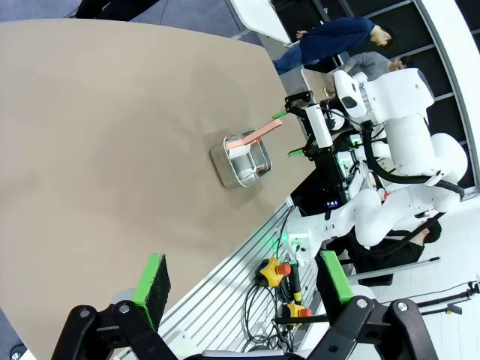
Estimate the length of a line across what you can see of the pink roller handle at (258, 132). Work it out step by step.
Physical size: about 14.1 cm
Endpoints: (226, 149), (281, 122)
Size in the image = sqrt((281 - 226)^2 + (149 - 122)^2) = 61 px
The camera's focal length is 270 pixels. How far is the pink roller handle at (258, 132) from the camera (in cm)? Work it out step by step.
Distance = focal length * physical size / size in the image = 270 * 14.1 / 61 = 62.4 cm
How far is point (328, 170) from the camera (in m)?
2.129
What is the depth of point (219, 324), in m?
0.710
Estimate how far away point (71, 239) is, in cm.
34.2
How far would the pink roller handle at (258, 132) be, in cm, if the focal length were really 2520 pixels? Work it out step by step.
Distance = focal length * physical size / size in the image = 2520 * 14.1 / 61 = 582.5 cm
